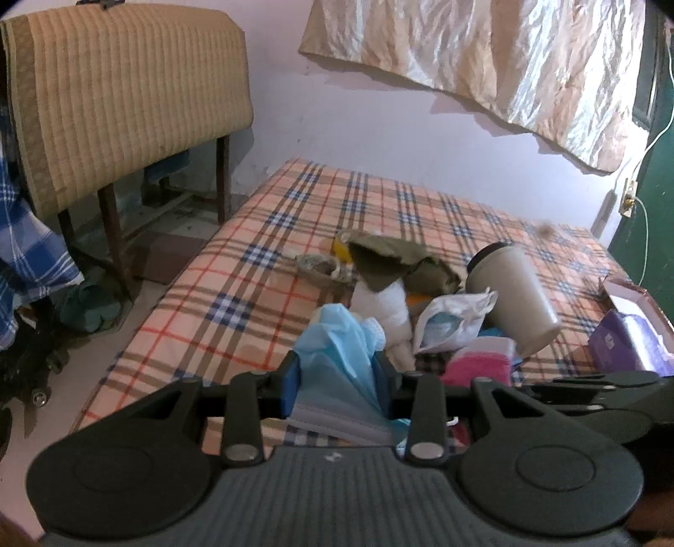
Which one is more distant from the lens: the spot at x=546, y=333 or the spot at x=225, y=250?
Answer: the spot at x=225, y=250
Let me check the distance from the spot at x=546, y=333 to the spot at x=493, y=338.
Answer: about 118 mm
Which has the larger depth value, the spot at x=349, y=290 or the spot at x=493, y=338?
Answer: the spot at x=349, y=290
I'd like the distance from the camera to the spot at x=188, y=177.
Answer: about 1234 mm
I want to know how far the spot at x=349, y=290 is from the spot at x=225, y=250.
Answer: about 160 mm
